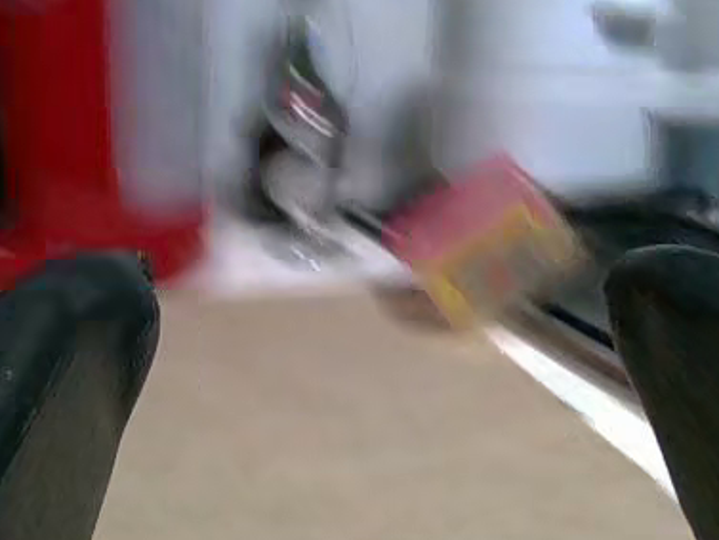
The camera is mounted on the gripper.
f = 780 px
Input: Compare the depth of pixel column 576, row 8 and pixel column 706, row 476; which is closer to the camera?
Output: pixel column 706, row 476
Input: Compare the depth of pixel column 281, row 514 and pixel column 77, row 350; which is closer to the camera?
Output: pixel column 77, row 350
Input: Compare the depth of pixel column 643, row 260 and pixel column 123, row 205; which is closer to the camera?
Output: pixel column 643, row 260
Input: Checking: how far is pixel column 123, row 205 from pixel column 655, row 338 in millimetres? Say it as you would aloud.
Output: four hundred twenty-seven millimetres
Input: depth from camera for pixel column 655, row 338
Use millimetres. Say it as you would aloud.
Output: ninety-three millimetres
